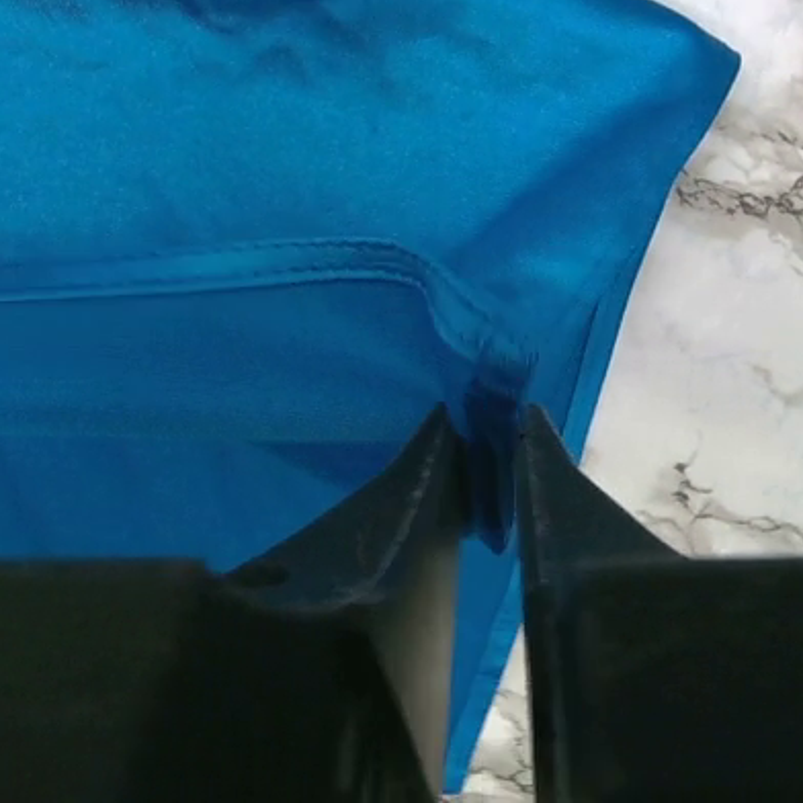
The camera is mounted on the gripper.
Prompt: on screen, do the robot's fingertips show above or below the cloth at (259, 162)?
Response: below

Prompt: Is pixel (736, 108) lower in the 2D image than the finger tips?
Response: no

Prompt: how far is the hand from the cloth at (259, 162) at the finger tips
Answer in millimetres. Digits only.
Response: 107

